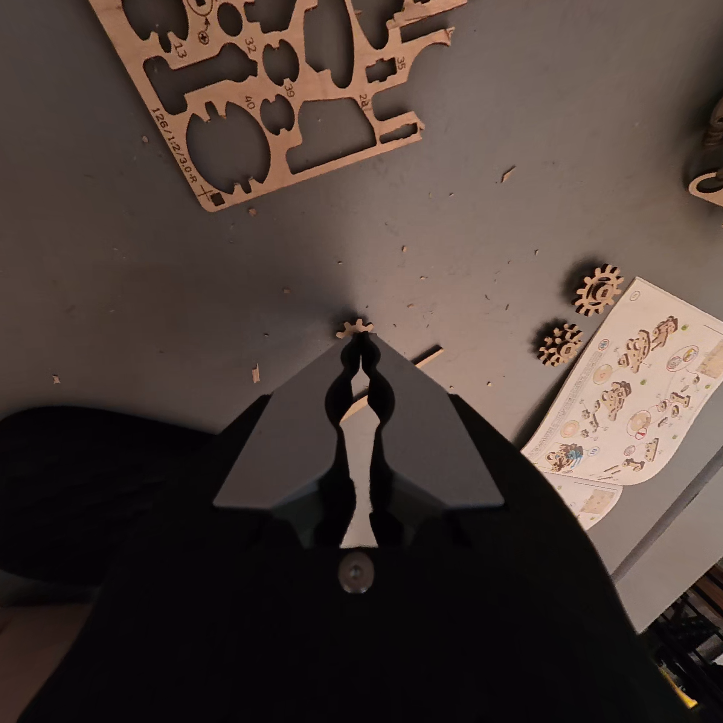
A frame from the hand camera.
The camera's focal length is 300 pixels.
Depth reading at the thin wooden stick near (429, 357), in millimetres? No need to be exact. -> I'd say 179 mm.
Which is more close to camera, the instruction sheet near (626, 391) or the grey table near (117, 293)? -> Looks like the grey table.
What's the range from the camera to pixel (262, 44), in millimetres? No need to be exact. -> That's 105 mm.
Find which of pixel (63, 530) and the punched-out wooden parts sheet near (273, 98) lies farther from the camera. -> Looks like pixel (63, 530).
